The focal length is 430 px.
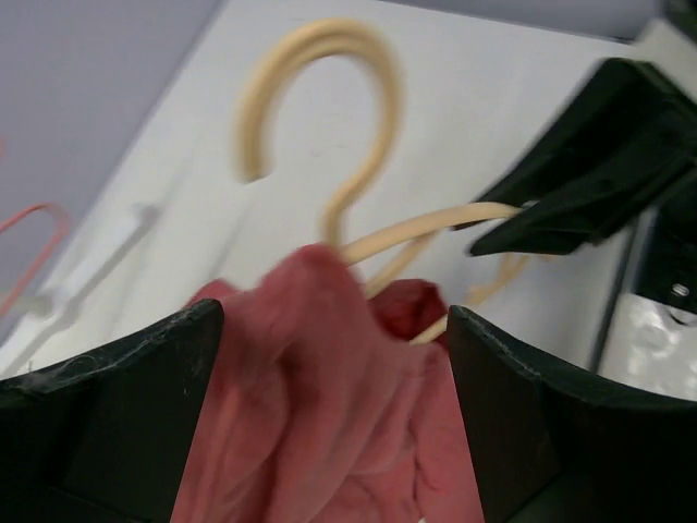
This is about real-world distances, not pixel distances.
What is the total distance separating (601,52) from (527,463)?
2.178 feet

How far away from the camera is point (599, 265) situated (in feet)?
1.583

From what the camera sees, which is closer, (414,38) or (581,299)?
(581,299)

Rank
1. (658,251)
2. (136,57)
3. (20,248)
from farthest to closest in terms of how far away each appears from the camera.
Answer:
(136,57) → (20,248) → (658,251)

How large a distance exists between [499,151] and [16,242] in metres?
0.651

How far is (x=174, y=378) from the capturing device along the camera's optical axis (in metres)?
0.115

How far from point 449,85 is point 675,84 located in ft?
1.345

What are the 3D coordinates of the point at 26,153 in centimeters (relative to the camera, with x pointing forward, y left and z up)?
(54.1, 41.2, 14.4)

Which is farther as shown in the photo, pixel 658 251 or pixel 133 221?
pixel 133 221

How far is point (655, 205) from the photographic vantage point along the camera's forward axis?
244mm

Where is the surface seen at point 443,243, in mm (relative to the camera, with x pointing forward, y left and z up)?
(525, -117, 27)

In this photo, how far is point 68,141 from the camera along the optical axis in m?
0.585

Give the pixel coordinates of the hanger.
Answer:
[331, 39]

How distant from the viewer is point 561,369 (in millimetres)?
88

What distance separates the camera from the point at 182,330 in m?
0.119

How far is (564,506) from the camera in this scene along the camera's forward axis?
0.073 meters

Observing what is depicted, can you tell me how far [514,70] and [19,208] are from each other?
0.692 meters

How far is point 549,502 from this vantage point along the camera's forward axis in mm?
76
